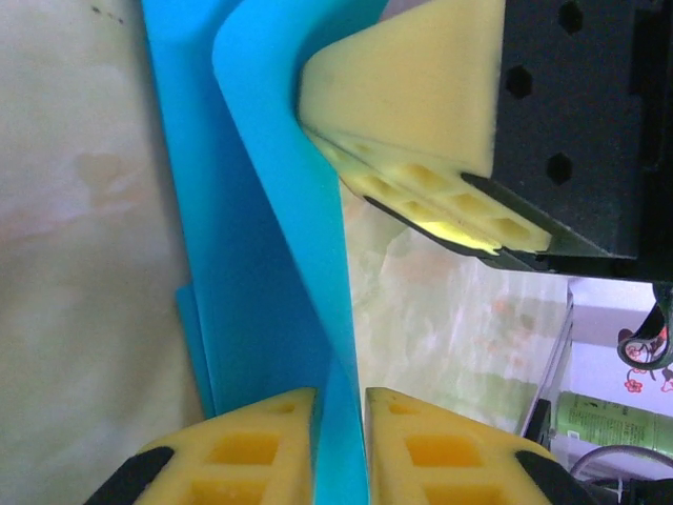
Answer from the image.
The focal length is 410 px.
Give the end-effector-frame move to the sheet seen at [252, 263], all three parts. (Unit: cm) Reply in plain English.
In the end effector's own frame, reaching the sheet seen at [252, 263] takes a move of 1.8 cm left, 2.9 cm up and 0.4 cm forward.

